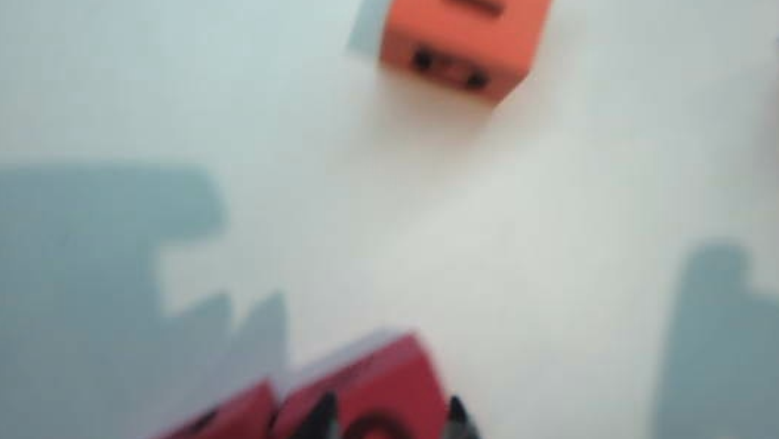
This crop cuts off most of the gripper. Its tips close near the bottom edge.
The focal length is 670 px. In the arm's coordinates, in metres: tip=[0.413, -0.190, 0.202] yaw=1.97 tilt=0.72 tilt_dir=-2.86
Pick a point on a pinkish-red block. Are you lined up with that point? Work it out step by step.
Pinkish-red block: pixel (393, 410)
Going straight down, the gripper lands at: (385, 351)
Offset right in the picture: about 0.003 m
Offset up in the picture: about -0.015 m
Picture right, in the arm's axes = (cos(yaw), sin(yaw)) = (cos(1.97), sin(1.97)) = (-0.389, 0.921)
Picture up, in the arm's axes = (-sin(yaw), cos(yaw)) = (-0.921, -0.389)
Move = offset right * picture right + offset up * picture up = 0.003 * (-0.389, 0.921) + (-0.015) * (-0.921, -0.389) = (0.013, 0.009) m
New position = tip + move = (0.413, -0.190) + (0.013, 0.009) = (0.426, -0.181) m
Length of the move = sqrt(0.013^2 + 0.009^2) = 0.016 m
Lined up (within 0.02 m)? 0.016 < 0.02, so yes
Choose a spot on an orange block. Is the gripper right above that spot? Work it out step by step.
Orange block: pixel (468, 9)
Going straight down, the gripper lands at: (385, 351)
Offset right in the picture: about 0.022 m
Offset up in the picture: about 0.110 m
Picture right, in the arm's axes = (cos(yaw), sin(yaw)) = (cos(1.97), sin(1.97)) = (-0.389, 0.921)
Picture up, in the arm's axes = (-sin(yaw), cos(yaw)) = (-0.921, -0.389)
Move = offset right * picture right + offset up * picture up = 0.022 * (-0.389, 0.921) + 0.110 * (-0.921, -0.389) = (-0.110, -0.023) m
New position = tip + move = (0.413, -0.190) + (-0.110, -0.023) = (0.303, -0.213) m
Length of the move = sqrt((-0.110)^2 + (-0.023)^2) = 0.112 m
Lined up (within 0.02 m)? 0.112 >= 0.02, so no
